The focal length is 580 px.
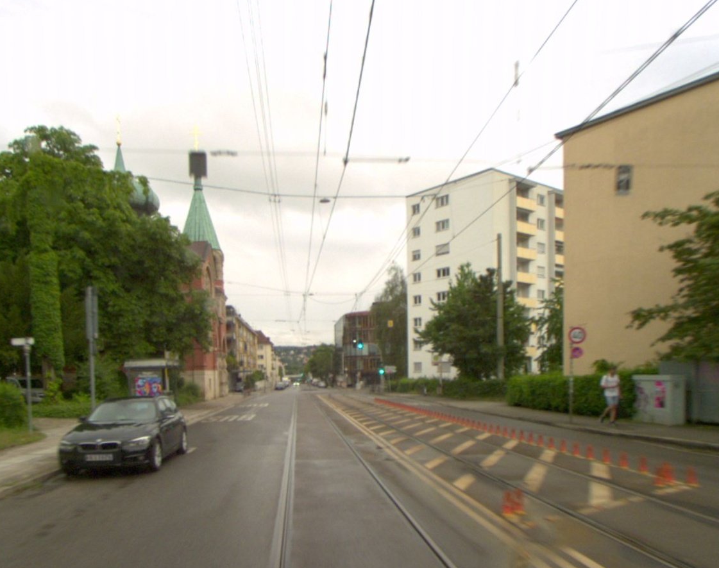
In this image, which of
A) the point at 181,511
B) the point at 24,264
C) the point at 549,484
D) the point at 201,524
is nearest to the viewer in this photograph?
the point at 201,524

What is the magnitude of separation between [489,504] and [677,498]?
2767 millimetres

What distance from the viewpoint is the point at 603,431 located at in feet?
58.9

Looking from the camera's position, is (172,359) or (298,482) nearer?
(298,482)

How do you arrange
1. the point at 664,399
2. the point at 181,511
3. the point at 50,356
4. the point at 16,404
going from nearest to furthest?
the point at 181,511
the point at 16,404
the point at 664,399
the point at 50,356

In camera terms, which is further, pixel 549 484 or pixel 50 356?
pixel 50 356

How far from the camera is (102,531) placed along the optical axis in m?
6.29

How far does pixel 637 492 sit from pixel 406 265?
246 feet

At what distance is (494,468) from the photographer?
1073cm

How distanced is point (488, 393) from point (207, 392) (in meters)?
21.7

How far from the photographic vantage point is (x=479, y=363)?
133 feet

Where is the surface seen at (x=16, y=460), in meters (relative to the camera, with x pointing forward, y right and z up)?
(11.93, -7.83, -3.90)

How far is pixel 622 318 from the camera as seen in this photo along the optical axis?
26210 millimetres

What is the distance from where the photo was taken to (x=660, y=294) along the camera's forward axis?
82.7 ft

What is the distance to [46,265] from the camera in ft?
81.8

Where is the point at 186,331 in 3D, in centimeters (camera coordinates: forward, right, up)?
(3357, -1035, -277)

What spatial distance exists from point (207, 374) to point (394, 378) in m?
30.1

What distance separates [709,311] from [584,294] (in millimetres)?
7777

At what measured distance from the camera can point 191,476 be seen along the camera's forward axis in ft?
33.4

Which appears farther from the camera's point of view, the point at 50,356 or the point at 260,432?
the point at 50,356

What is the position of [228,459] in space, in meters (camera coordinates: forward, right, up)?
(12.31, -2.98, -3.89)

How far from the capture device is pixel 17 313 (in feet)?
78.3

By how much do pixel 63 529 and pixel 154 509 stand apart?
1.31 m
